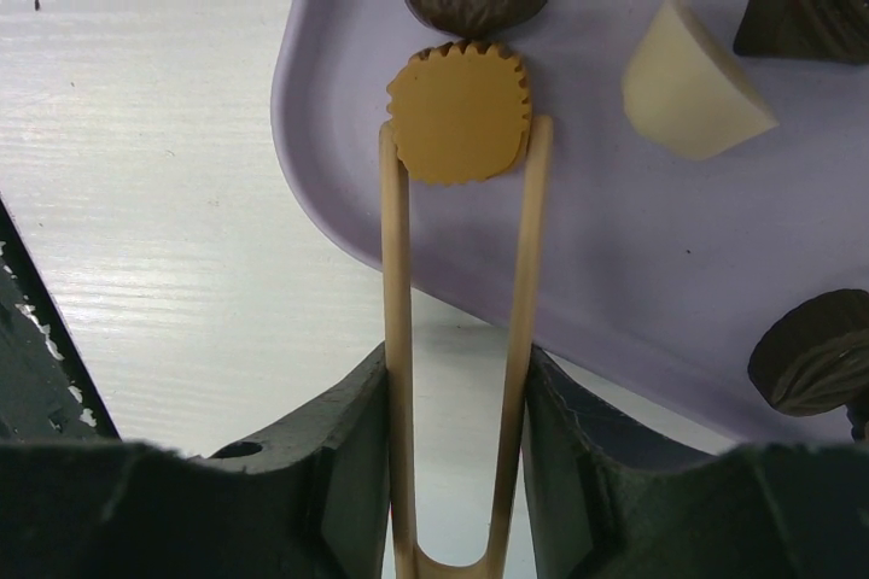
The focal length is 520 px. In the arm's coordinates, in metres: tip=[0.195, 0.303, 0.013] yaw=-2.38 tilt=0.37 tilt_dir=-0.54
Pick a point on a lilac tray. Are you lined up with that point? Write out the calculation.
Lilac tray: at (690, 246)
Going straight down, the gripper lands at: (460, 337)
Gap right in the picture ≈ 0.059 m
Gap up in the picture ≈ 0.034 m
Picture right, in the arm's axes = (cos(yaw), sin(yaw)) = (cos(-2.38), sin(-2.38)) = (-0.724, -0.690)
Picture up, in the arm's axes = (-sin(yaw), cos(yaw)) = (0.690, -0.724)
Move = gap right · picture right + gap up · picture up = 0.059 · (-0.724, -0.690) + 0.034 · (0.690, -0.724) = (-0.019, -0.065) m
New position = tip + move = (0.195, 0.303) + (-0.019, -0.065) = (0.176, 0.238) m
Length of the move = √((-0.019)² + (-0.065)²) = 0.068 m
Lined up (within 0.02 m)? 0.068 ≥ 0.02, so no
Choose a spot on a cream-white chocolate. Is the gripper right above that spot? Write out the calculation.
Cream-white chocolate: at (698, 109)
Going straight down, the gripper lands at: (460, 337)
Gap right in the picture ≈ 0.046 m
Gap up in the picture ≈ 0.070 m
Picture right, in the arm's axes = (cos(yaw), sin(yaw)) = (cos(-2.38), sin(-2.38)) = (-0.724, -0.690)
Picture up, in the arm's axes = (-sin(yaw), cos(yaw)) = (0.690, -0.724)
Move = gap right · picture right + gap up · picture up = 0.046 · (-0.724, -0.690) + 0.070 · (0.690, -0.724) = (0.015, -0.082) m
New position = tip + move = (0.195, 0.303) + (0.015, -0.082) = (0.210, 0.221) m
Length of the move = √(0.015² + (-0.082)²) = 0.083 m
Lined up (within 0.02 m)? 0.083 ≥ 0.02, so no
